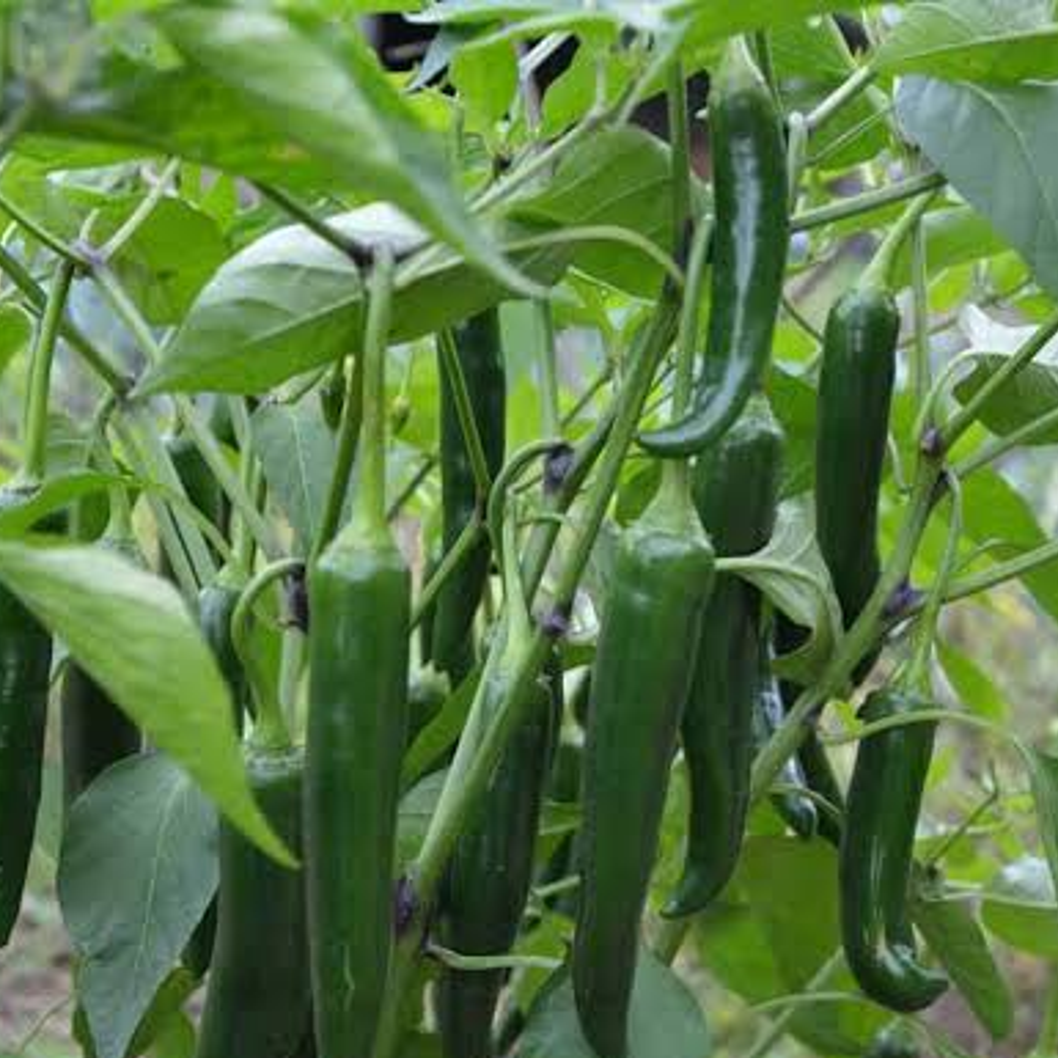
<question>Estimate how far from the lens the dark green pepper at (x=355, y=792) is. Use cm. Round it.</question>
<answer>72</answer>
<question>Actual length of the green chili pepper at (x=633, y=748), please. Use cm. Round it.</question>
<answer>13</answer>
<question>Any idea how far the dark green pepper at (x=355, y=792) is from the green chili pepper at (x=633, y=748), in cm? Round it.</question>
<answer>7</answer>
